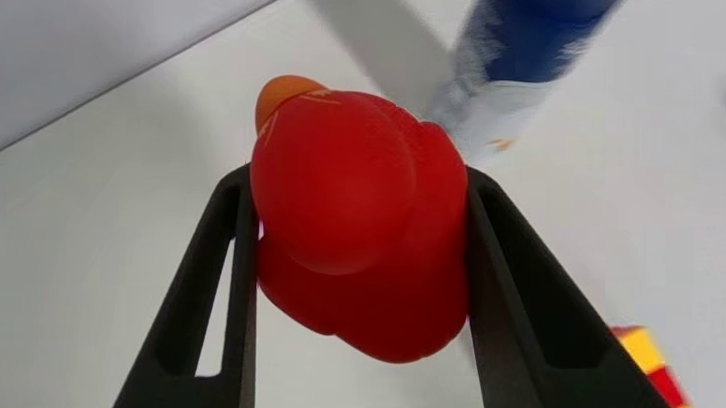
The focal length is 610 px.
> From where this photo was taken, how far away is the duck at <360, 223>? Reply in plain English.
The camera is separated from the duck at <360, 223> by 9.4 cm.
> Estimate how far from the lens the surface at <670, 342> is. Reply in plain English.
The distance between the camera and the surface at <670, 342> comes out to 33.4 cm.
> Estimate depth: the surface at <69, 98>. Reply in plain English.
In camera coordinates, the surface at <69, 98> has a depth of 34.3 cm.
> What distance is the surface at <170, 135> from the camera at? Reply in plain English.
The depth of the surface at <170, 135> is 35.2 cm.
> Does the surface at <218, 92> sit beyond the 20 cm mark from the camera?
Yes.
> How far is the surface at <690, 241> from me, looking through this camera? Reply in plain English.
From where the picture was taken, the surface at <690, 241> is about 35.2 cm away.
